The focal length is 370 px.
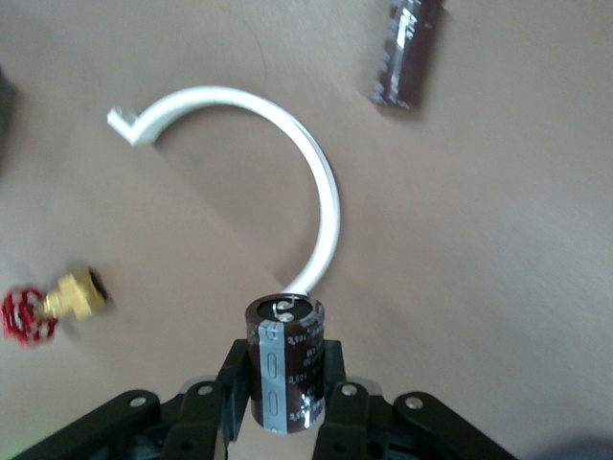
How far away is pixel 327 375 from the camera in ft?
0.433

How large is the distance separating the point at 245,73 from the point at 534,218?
0.684 feet

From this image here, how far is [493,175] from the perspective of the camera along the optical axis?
0.755ft

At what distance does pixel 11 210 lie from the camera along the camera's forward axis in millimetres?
321

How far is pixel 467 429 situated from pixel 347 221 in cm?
17.2

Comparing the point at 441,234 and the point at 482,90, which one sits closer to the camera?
the point at 482,90

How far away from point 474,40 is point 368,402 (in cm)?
20.8

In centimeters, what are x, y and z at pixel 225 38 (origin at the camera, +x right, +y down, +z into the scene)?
(-5.6, -12.9, 24.4)

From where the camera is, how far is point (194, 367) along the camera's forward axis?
321 mm

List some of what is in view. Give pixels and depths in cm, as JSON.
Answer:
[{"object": "white curved plastic hook", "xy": [329, 196], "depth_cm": 23.1}, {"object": "electrolytic capacitor", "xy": [284, 359], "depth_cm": 12.9}]

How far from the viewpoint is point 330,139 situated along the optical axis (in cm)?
24.6

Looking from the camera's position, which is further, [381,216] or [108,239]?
[108,239]

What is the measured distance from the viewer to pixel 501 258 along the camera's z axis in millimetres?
242

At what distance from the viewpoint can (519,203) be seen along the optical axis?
0.231 metres

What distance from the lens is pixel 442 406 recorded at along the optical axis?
10.8 cm

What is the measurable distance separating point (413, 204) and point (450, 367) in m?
0.124

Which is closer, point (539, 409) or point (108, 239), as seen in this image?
point (539, 409)

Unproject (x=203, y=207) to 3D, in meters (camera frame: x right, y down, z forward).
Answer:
(-0.080, -0.020, 0.279)
